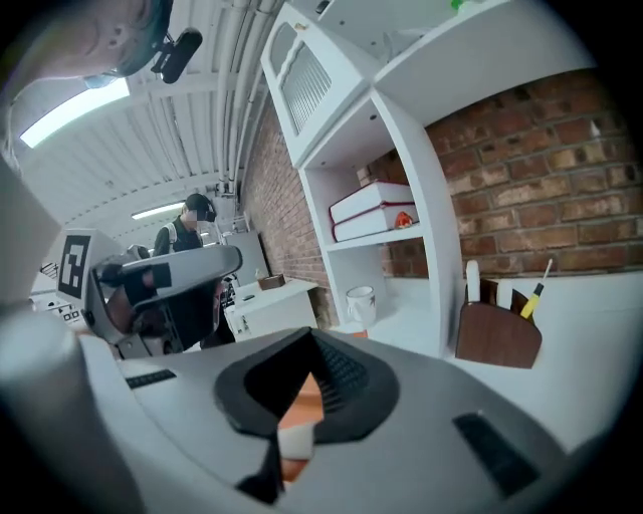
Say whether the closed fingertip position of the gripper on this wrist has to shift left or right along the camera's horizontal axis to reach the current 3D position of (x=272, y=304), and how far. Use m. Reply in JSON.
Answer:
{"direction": "left", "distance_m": 0.254}

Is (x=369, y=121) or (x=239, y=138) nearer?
(x=369, y=121)

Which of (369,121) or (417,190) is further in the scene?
(369,121)

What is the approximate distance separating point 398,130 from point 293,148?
0.302m

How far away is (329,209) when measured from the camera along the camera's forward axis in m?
0.419

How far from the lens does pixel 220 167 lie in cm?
191.1

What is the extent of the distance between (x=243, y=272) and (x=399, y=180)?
226.4 cm

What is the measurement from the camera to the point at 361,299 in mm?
375

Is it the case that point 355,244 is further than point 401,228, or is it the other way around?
point 355,244

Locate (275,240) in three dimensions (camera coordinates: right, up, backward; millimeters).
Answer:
(-439, 176, -1798)

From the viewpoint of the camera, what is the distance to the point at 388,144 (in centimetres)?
33.5

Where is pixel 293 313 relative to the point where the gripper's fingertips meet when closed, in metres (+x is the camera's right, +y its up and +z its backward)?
(-0.122, -0.363, -0.921)

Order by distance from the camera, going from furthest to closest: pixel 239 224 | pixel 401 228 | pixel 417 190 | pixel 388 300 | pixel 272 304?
pixel 239 224
pixel 272 304
pixel 388 300
pixel 401 228
pixel 417 190

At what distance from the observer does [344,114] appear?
228 mm

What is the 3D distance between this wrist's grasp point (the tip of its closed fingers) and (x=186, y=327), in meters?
0.121

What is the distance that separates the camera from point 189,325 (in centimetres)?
12.0

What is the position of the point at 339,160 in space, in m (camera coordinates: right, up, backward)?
(0.077, 0.271, -0.388)

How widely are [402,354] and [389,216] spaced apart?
281 mm

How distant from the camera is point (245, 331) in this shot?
2.084 metres

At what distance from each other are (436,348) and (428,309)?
0.199 meters

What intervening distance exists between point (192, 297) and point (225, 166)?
107.60 inches

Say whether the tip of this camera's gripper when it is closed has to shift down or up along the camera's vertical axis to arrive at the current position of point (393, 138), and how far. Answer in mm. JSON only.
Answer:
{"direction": "up", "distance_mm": 230}

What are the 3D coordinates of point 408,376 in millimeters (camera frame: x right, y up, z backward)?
(39, -49, -45)

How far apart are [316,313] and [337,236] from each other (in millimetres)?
1108

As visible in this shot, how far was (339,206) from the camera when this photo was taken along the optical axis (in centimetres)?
37.9

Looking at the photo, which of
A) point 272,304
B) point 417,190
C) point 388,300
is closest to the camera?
point 417,190

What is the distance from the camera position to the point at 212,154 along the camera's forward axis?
194.3cm
